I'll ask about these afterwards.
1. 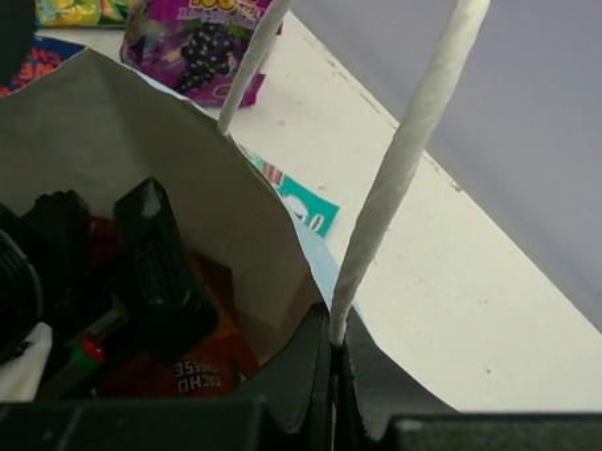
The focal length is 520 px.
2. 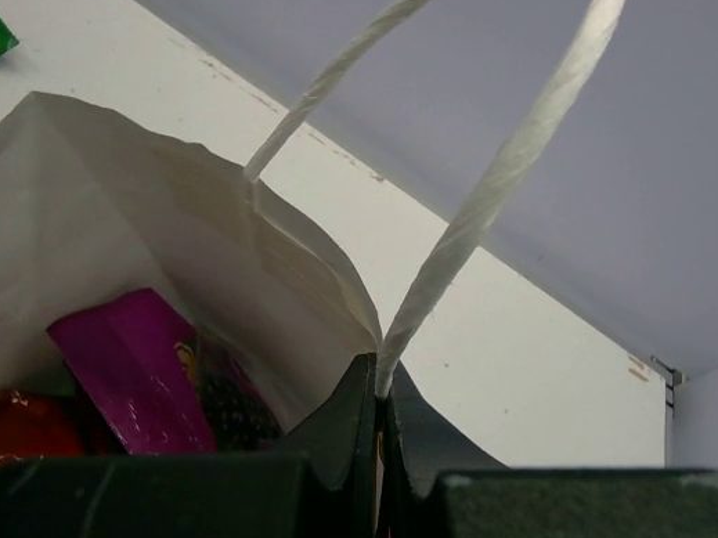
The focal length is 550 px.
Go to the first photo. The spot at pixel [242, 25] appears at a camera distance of 49.1 centimeters.
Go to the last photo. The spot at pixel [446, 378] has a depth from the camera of 52.4 centimeters.
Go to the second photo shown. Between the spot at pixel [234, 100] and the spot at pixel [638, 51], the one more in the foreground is the spot at pixel [638, 51].
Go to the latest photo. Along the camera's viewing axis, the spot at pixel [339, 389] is 11.4 centimeters out.
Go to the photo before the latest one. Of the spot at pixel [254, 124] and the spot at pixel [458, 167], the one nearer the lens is the spot at pixel [254, 124].
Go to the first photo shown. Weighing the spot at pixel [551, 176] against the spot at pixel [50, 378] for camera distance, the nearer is the spot at pixel [50, 378].
